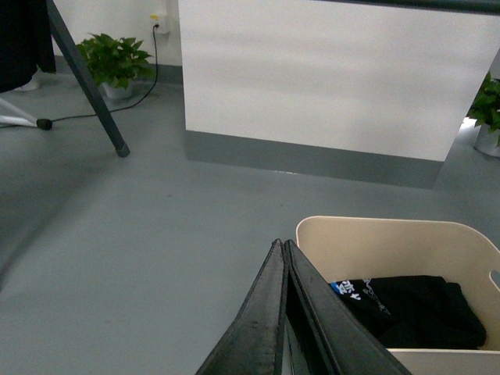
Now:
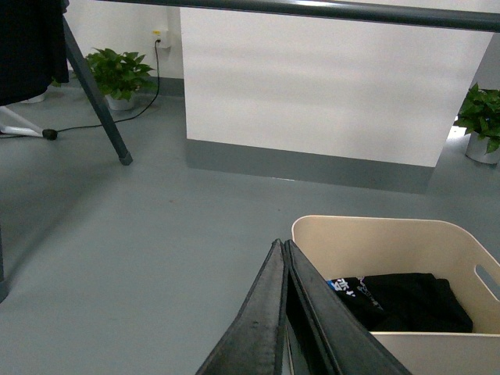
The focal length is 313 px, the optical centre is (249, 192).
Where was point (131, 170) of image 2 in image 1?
[128, 162]
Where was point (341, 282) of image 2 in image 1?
[346, 284]
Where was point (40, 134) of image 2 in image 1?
[34, 124]
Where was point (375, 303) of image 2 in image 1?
[381, 307]
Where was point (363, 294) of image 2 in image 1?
[369, 298]
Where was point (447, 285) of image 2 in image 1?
[458, 290]
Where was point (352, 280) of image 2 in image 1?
[358, 282]
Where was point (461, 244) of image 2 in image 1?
[475, 247]
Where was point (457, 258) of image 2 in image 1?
[470, 262]
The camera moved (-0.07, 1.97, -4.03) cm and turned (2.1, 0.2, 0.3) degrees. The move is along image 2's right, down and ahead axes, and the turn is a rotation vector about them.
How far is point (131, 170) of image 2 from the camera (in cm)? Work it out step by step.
Same point in image 1: (128, 162)
Lens distortion: small
With the camera's turn undone = (128, 162) rotated by (-2.1, -0.2, -0.3) degrees = (127, 174)
Parallax in x = 127 - 131 = -4 px, too small to triangulate
Depth ≈ 117.5 cm
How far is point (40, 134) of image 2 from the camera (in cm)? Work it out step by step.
Same point in image 1: (34, 124)
Lens distortion: small
With the camera's turn undone = (34, 124) rotated by (-2.1, -0.2, -0.3) degrees = (34, 137)
Parallax in x = 34 - 40 = -6 px, too small to triangulate
Depth ≈ 134.3 cm
